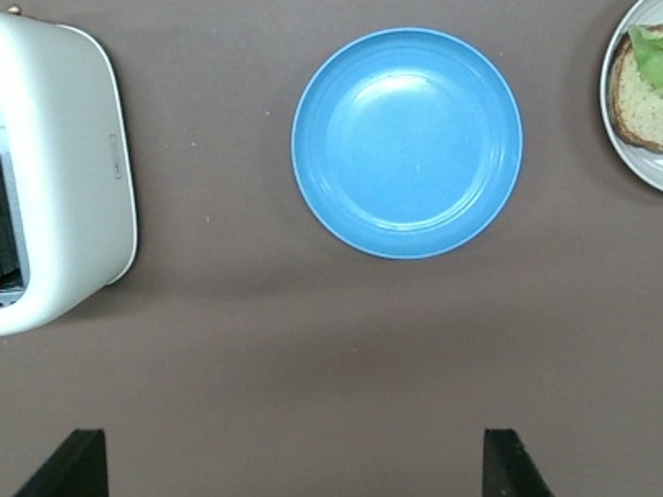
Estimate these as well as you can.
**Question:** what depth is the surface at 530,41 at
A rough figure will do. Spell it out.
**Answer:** Five hundred forty-six millimetres.

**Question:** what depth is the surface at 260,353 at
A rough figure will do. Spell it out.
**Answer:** Six hundred eleven millimetres.

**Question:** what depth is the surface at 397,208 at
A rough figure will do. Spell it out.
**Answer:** Five hundred seventy-two millimetres.

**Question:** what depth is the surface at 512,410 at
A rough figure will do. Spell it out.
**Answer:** Six hundred nineteen millimetres.

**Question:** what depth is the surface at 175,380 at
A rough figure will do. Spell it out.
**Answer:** Six hundred nineteen millimetres.

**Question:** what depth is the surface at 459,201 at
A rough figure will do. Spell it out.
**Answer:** Five hundred sixty-nine millimetres.

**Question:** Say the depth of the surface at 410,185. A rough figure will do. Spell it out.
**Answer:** Five hundred sixty-seven millimetres.

